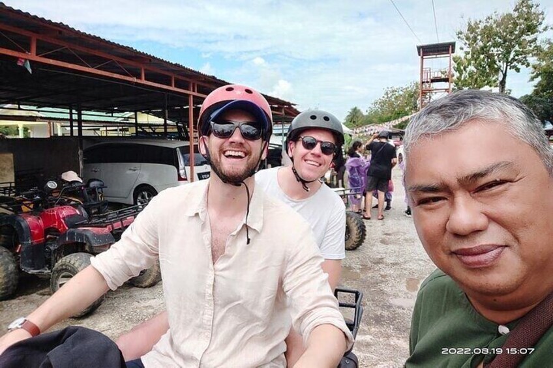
**Question:** Assess if the spot at pixel (53, 312) is at a larger distance from the camera than the gray helmet located at (315, 124).
**Answer:** No

**Question:** Give me the depth of the young man in white t-shirt located at (300, 198).
**Answer:** 1.79 metres

**Question:** Estimate depth: the wristwatch located at (25, 326).
**Answer:** 1.09 metres

